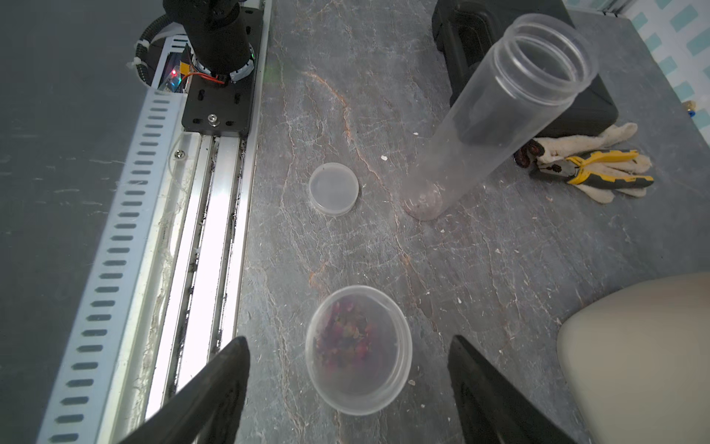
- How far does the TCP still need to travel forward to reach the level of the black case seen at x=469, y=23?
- 35.8 centimeters from the fingertips.
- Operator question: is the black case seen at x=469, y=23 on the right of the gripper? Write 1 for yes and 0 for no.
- 1
